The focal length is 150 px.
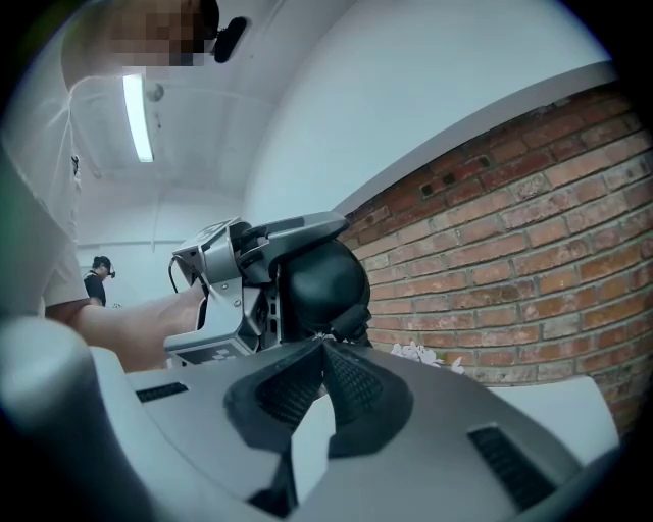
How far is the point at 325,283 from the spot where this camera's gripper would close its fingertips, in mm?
40

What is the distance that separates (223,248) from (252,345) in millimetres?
78

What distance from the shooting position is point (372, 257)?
1.982 feet

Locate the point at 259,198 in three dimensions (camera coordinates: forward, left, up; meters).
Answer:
(1.532, 0.703, 0.713)

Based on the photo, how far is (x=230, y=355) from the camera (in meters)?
0.087

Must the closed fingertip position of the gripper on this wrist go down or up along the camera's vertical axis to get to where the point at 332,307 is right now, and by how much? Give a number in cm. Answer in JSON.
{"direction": "up", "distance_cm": 2.4}

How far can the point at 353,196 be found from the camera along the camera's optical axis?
1.664 feet

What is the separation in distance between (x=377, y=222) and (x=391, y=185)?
0.154m

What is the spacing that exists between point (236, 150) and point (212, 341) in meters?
2.641

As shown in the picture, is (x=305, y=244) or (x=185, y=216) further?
(x=185, y=216)

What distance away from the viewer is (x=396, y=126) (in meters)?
0.328

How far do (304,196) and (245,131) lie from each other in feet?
5.916

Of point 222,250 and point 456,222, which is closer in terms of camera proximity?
point 222,250

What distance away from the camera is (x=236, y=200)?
2450 mm

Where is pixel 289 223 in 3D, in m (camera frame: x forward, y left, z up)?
(0.136, 0.032, 0.037)

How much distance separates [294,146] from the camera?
0.851 m

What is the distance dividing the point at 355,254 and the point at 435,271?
33.8 cm

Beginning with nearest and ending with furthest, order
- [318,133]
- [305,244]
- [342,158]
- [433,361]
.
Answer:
[305,244] < [433,361] < [342,158] < [318,133]

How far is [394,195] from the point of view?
0.510 meters

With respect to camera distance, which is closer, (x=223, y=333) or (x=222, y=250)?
(x=223, y=333)

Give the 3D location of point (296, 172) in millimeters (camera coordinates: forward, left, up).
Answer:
(818, 164, 532)

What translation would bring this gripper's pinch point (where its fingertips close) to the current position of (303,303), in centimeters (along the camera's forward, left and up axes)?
(0.1, 0.8, 2.5)

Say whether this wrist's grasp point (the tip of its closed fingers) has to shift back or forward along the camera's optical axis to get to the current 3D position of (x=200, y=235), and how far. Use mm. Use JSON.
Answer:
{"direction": "forward", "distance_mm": 34}

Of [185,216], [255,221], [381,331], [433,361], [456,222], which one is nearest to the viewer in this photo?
[433,361]

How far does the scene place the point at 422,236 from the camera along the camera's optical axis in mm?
439

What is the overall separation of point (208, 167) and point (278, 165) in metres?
1.787

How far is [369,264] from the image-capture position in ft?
2.025
